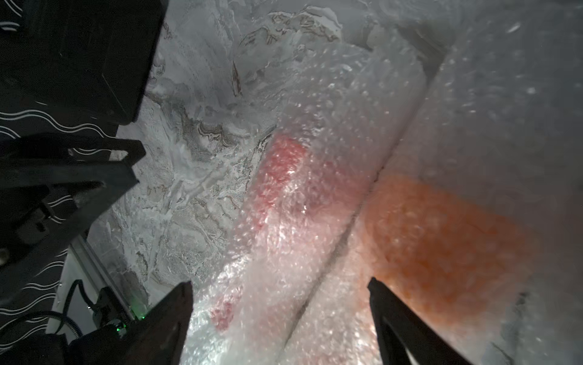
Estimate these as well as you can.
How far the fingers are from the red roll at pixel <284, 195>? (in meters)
0.067 m
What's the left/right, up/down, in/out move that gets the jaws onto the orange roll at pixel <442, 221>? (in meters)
0.083 m right, then 0.021 m up, then 0.026 m forward
